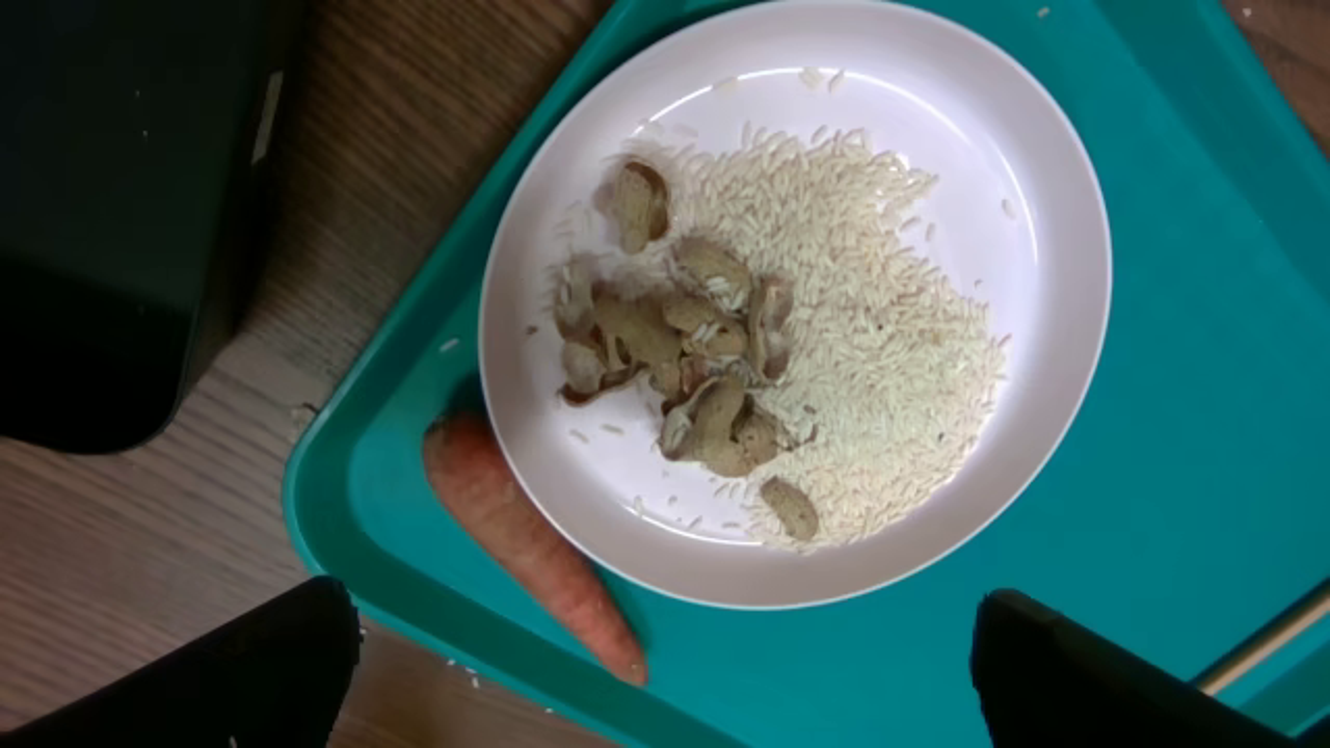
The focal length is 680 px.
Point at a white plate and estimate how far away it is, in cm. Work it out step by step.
Position in the image: (952, 107)
Endpoints: (483, 305), (1106, 305)
Apparent span = 1106 - 483 = 623 px
Actual span ≈ 18.2 cm
Depth = focal length × actual span / apparent span = 680 × 18.2 / 623 = 19.9 cm
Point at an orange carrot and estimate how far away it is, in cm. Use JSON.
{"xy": [468, 474], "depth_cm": 19.5}
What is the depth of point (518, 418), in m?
0.20
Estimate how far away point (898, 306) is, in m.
0.20
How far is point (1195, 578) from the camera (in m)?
0.28
